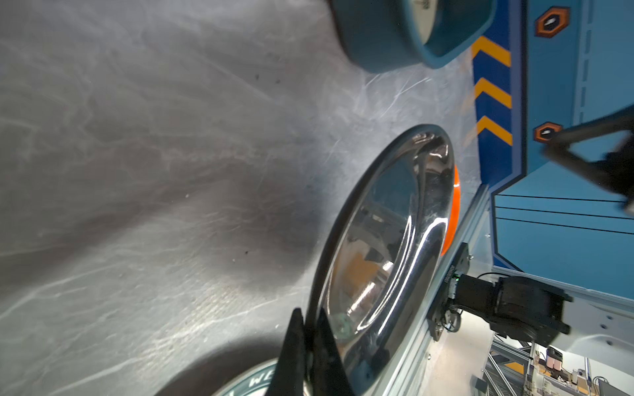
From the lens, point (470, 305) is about 40.3 centimeters away.
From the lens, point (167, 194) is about 12.8 centimeters away.
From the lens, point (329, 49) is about 20.0 centimeters away.
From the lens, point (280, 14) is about 16.6 centimeters away.
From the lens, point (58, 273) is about 10.3 centimeters away.
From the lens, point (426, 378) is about 40.3 centimeters away.
